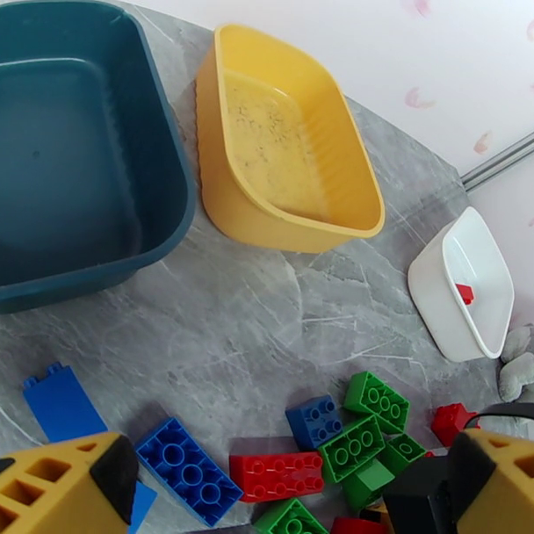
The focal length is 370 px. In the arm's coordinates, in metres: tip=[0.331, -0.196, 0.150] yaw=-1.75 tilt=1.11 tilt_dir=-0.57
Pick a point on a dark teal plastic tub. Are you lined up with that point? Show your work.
Dark teal plastic tub: pixel (176, 198)
Spot straight below the gripper: (160, 448)
Gap right in the picture ≈ -0.022 m (measured in the arm's xy plane; from this camera angle, the point appears right of the landing spot)
Gap up in the picture ≈ 0.136 m
Picture right, in the arm's axes = (cos(yaw), sin(yaw)) = (cos(-1.75), sin(-1.75)) = (-0.178, -0.984)
Picture up, in the arm's axes = (-sin(yaw), cos(yaw)) = (0.984, -0.178)
Move = gap right × picture right + gap up × picture up = -0.022 × (-0.178, -0.984) + 0.136 × (0.984, -0.178) = (0.138, -0.003) m
Target = tip + move = (0.331, -0.196) + (0.138, -0.003) = (0.469, -0.199) m
Length of the move = √(0.138² + (-0.003)²) = 0.138 m
Lined up (within 0.02 m)? 0.138 ≥ 0.02, so no
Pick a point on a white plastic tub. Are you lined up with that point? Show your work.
White plastic tub: pixel (432, 290)
Spot straight below the gripper: (160, 448)
Gap right in the picture ≈ 0.270 m
Gap up in the picture ≈ 0.170 m
Picture right, in the arm's axes = (cos(yaw), sin(yaw)) = (cos(-1.75), sin(-1.75)) = (-0.178, -0.984)
Picture up, in the arm's axes = (-sin(yaw), cos(yaw)) = (0.984, -0.178)
Move = gap right × picture right + gap up × picture up = 0.270 × (-0.178, -0.984) + 0.170 × (0.984, -0.178) = (0.119, -0.296) m
Target = tip + move = (0.331, -0.196) + (0.119, -0.296) = (0.450, -0.492) m
Length of the move = √(0.119² + (-0.296)²) = 0.319 m
Lined up (within 0.02 m)? 0.319 ≥ 0.02, so no
